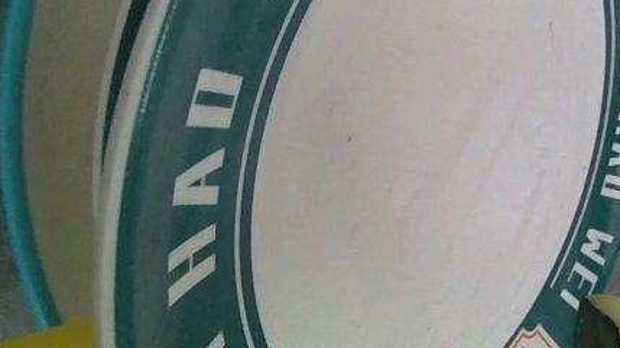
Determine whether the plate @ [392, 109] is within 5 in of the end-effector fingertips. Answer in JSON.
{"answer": true}
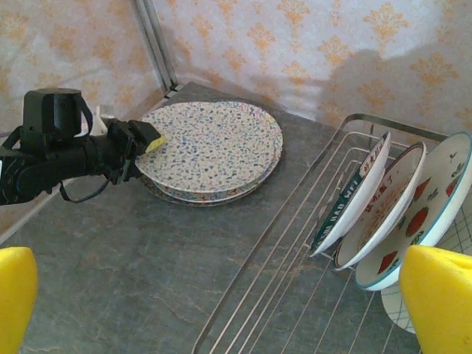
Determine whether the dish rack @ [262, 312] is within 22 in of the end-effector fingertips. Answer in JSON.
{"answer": true}
